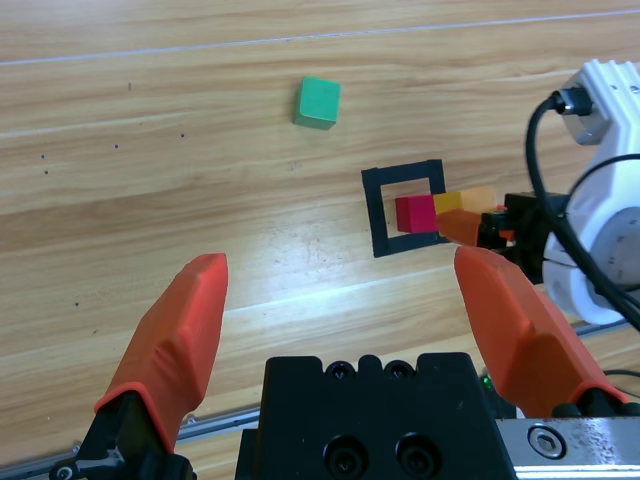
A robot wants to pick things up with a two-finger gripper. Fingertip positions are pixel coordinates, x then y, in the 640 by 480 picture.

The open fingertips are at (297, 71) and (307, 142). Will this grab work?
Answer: Yes

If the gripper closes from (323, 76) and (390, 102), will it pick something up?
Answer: No

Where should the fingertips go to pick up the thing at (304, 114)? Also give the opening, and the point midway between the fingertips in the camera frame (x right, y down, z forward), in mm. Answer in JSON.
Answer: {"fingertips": [[285, 101], [341, 113]], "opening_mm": 63, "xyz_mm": [-5, -148, 429]}

